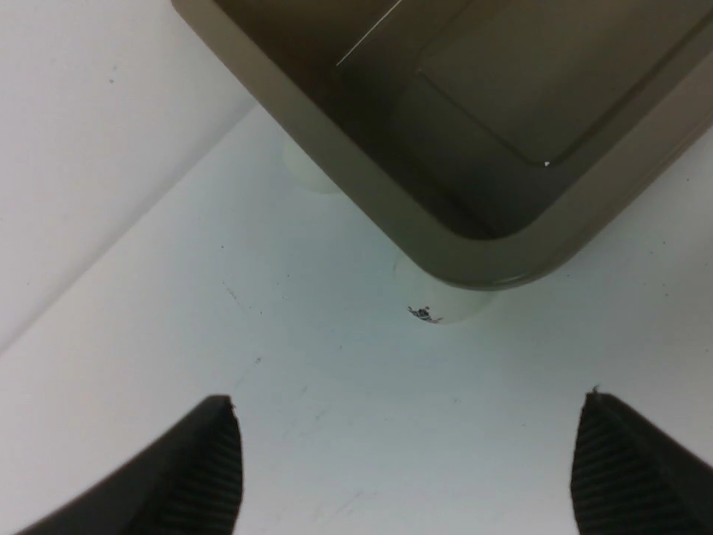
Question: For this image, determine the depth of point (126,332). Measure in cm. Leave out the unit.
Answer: 36.2

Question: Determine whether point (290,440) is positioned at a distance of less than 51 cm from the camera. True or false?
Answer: true

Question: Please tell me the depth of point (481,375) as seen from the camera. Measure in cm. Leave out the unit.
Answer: 27.4

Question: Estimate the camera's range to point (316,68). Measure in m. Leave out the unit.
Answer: 0.348

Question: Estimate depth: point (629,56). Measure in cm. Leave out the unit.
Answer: 29.5

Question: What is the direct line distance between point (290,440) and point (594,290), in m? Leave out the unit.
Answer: 0.147

